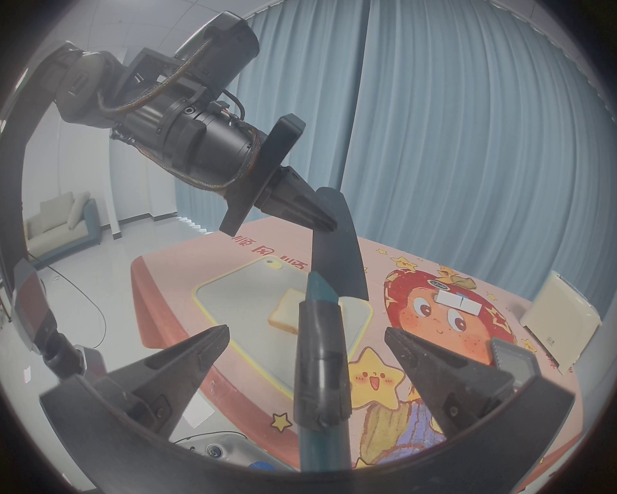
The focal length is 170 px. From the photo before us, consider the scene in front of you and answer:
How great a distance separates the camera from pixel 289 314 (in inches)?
8.80

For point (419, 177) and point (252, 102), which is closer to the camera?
point (419, 177)

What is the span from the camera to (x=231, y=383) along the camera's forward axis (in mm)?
136

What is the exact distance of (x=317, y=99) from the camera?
89.5 centimetres

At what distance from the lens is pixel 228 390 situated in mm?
128

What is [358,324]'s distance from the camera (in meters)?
0.23

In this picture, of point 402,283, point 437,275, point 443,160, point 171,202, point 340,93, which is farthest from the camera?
point 171,202

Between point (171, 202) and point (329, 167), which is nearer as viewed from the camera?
point (329, 167)

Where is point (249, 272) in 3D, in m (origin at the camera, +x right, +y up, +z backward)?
(-0.116, -0.051, -0.319)

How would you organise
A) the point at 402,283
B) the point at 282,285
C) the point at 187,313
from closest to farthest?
the point at 187,313
the point at 282,285
the point at 402,283

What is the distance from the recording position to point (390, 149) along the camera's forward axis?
2.757 feet

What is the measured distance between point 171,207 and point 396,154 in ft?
11.08

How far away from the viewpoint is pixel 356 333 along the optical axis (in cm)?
21.9

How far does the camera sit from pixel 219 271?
307 mm

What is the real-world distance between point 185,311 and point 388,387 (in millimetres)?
292

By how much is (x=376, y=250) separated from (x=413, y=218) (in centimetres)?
61.4

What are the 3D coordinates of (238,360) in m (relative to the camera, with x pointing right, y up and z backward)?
(-0.081, -0.132, -0.162)

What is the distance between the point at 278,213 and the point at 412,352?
143 mm

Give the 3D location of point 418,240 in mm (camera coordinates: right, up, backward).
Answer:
(692, 40, -929)

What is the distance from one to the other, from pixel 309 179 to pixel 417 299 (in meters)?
1.05

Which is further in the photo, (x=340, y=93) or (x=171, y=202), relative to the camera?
(x=171, y=202)

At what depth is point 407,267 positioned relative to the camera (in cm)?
42.8

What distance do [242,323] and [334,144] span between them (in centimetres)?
110.6
